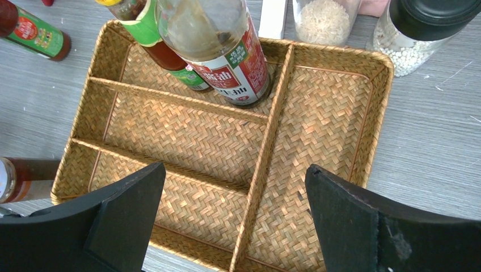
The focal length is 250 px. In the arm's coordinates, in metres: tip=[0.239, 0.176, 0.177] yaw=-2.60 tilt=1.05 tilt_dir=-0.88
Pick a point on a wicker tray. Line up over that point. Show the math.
Wicker tray: pixel (236, 153)
Going straight down, the gripper lands at: (262, 172)
Gap right in the picture ~ -0.041 m
Gap up in the picture ~ 0.027 m
Picture right, in the arm's axes = (cos(yaw), sin(yaw)) = (cos(-2.60), sin(-2.60)) = (-0.857, -0.516)
Picture up, in the arm's axes = (-sin(yaw), cos(yaw)) = (0.516, -0.857)
Move = gap right * picture right + gap up * picture up = -0.041 * (-0.857, -0.516) + 0.027 * (0.516, -0.857) = (0.049, -0.002) m
New position = tip + move = (0.239, 0.176) + (0.049, -0.002) = (0.288, 0.174) m
Length of the move = sqrt(0.049**2 + (-0.002)**2) = 0.049 m
Lined up to begin with (within 0.02 m)? 0.049 >= 0.02, so no
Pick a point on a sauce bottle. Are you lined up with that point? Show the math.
Sauce bottle: pixel (25, 30)
Going straight down, the gripper lands at: (262, 172)
Gap right in the picture ~ -0.330 m
Gap up in the picture ~ 0.204 m
Picture right, in the arm's axes = (cos(yaw), sin(yaw)) = (cos(-2.60), sin(-2.60)) = (-0.857, -0.516)
Picture up, in the arm's axes = (-sin(yaw), cos(yaw)) = (0.516, -0.857)
Move = gap right * picture right + gap up * picture up = -0.330 * (-0.857, -0.516) + 0.204 * (0.516, -0.857) = (0.388, -0.005) m
New position = tip + move = (0.239, 0.176) + (0.388, -0.005) = (0.627, 0.171) m
Length of the move = sqrt(0.388**2 + (-0.005)**2) = 0.388 m
Lined up (within 0.02 m)? 0.388 >= 0.02, so no
